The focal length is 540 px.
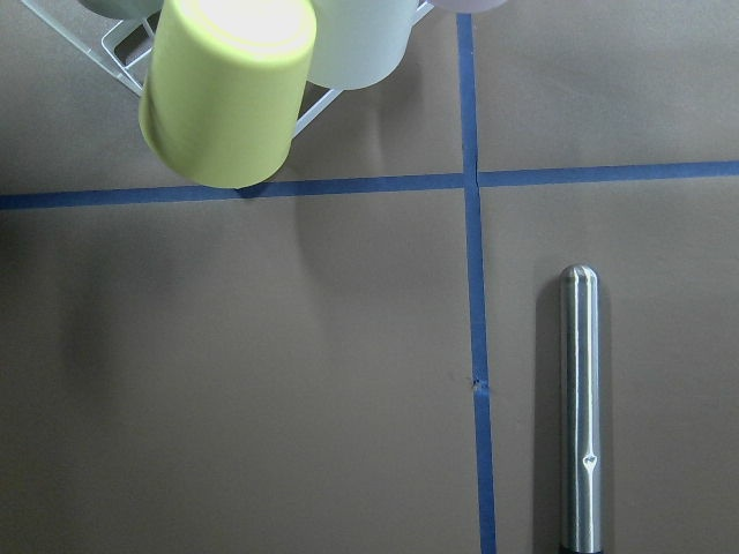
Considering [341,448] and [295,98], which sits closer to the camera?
[295,98]

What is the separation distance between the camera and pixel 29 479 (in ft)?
1.157

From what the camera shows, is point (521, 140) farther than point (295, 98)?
Yes

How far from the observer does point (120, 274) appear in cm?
35.4

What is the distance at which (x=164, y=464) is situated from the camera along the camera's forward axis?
13.78 inches

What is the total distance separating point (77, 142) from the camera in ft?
1.171

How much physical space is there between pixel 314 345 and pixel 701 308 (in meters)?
0.249

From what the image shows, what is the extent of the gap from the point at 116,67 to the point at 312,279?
194 millimetres

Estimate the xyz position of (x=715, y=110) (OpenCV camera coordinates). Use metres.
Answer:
(0.223, -0.110, 0.346)

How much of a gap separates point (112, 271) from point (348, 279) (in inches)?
6.13

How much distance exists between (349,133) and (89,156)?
17.3 centimetres

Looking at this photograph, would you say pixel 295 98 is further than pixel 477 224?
No

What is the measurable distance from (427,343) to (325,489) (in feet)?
0.379

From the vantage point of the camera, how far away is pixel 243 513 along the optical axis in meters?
0.348

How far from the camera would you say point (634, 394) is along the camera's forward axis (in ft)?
1.125

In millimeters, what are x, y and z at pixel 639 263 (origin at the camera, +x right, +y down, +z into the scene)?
(173, -11, 345)

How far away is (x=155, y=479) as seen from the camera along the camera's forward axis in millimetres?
350

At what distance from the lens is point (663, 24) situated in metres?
0.348

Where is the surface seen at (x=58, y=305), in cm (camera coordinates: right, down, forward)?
(-20.6, 1.7, 35.5)

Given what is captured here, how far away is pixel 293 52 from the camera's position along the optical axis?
20.7cm

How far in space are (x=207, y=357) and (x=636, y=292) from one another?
28.1 cm
